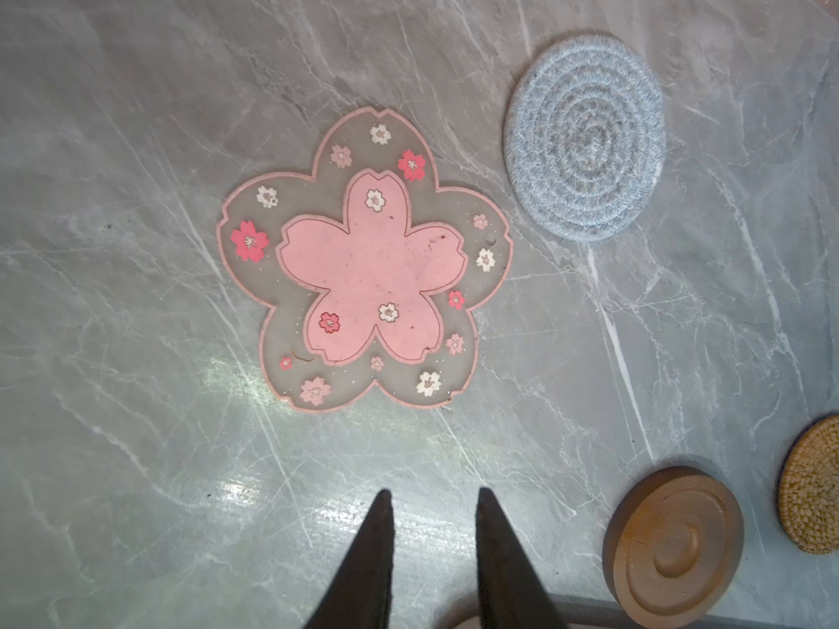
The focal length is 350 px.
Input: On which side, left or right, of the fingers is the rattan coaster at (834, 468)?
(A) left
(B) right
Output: (B)
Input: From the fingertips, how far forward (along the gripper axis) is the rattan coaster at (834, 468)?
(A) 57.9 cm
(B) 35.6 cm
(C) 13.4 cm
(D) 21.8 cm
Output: (C)
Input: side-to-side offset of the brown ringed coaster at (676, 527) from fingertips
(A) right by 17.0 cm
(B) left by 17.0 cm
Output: (A)
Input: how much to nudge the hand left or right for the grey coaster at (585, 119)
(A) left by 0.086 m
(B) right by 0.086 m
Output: (B)
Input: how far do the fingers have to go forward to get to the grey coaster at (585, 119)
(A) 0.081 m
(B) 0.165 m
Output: (B)
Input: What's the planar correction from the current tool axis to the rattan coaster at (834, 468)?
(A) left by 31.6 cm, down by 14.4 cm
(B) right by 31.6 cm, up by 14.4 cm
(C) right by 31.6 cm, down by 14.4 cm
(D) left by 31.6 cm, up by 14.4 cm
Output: (C)
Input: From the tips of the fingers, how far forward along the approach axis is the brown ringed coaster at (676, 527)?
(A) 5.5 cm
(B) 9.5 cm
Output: (B)
